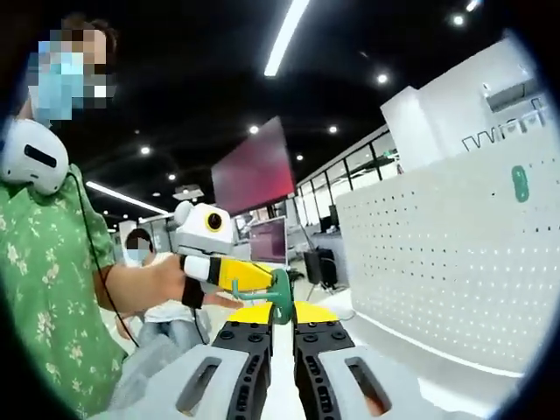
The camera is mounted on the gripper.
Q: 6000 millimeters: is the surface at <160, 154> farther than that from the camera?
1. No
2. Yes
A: 1
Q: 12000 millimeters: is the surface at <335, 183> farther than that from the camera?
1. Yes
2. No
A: 2
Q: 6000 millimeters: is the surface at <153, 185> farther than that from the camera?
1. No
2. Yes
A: 1
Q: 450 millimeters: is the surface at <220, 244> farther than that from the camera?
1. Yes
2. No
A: 2
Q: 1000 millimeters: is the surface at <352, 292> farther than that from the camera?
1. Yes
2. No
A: 2
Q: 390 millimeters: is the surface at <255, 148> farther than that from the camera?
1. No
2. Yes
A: 2
